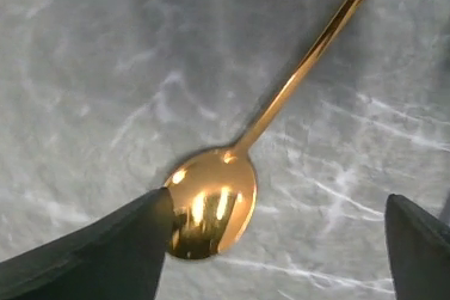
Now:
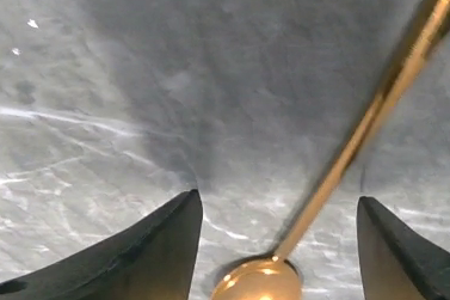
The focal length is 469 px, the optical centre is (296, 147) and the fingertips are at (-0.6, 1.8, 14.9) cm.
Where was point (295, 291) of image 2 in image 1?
[249, 196]
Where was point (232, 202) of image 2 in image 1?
[216, 61]
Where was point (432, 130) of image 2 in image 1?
out of view
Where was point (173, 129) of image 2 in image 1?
out of view
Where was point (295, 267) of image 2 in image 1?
[254, 167]
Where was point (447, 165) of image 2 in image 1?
[426, 46]
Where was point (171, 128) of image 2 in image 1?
out of view
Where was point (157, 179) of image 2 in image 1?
[149, 12]
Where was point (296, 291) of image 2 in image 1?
[251, 195]
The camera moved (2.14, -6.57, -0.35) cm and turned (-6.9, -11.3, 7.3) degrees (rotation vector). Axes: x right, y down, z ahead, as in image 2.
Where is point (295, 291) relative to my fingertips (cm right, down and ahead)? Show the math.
In image 1: (249, 196)
Lens distortion: small
Corrected for the turn = (249, 196) rotated by (6.9, 11.3, -7.3) degrees = (345, 139)
Disparity in y = 139 - 291 = -152 px
Pixels from centre = 139 - 147 = -8 px
Depth = (focal length × move down - pixels from centre × move ahead) / disparity = (469 × (-6.57) - (-8) × (-0.35)) / (-152) = (-3081.33 - 2.8) / (-152) = -3084.13 / (-152) = 20.3 cm
Right of the camera = (x - centre x) × depth / focal length = (295 - 296) × 20.3 / 469 = 0.0 cm
Down from the camera = (y - centre y) × depth / focal length = (291 - 147) × 20.3 / 469 = 6.2 cm
From the fingertips = (right, down, depth) - fingertips = (0.0, 6.2, 20.3) - (-0.6, 1.8, 14.9) = (0.6, 4.4, 5.4) cm
Between the fingers? no
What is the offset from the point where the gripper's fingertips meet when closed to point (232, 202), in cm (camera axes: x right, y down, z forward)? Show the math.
In image 1: (216, 61)
Lens distortion: small
Corrected for the turn = (216, 61) rotated by (6.9, 11.3, -7.3) degrees = (294, 8)
Disparity in y = 8 - 202 = -194 px
Pixels from centre = 8 - 147 = -139 px
Depth = (focal length × move down - pixels from centre × move ahead) / disparity = (469 × (-6.57) - (-139) × (-0.35)) / (-194) = (-3081.33 - 48.65) / (-194) = -3129.98 / (-194) = 16.1 cm
Right of the camera = (x - centre x) × depth / focal length = (232 - 296) × 16.1 / 469 = -2.2 cm
Down from the camera = (y - centre y) × depth / focal length = (202 - 147) × 16.1 / 469 = 1.9 cm
From the fingertips = (right, down, depth) - fingertips = (-2.2, 1.9, 16.1) - (-0.6, 1.8, 14.9) = (-1.6, 0.1, 1.2) cm
Between the fingers? maybe
